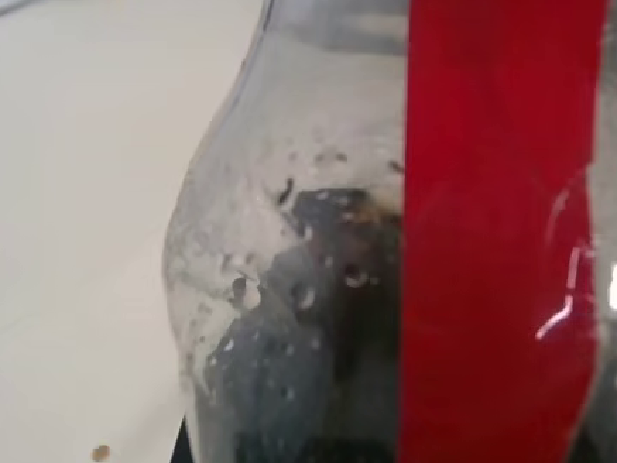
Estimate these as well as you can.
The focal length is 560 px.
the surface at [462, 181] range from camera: 8.4 cm
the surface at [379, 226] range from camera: 9.4 cm
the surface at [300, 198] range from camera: 11.4 cm
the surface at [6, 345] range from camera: 24.6 cm
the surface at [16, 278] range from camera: 27.6 cm
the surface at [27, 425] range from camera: 21.8 cm
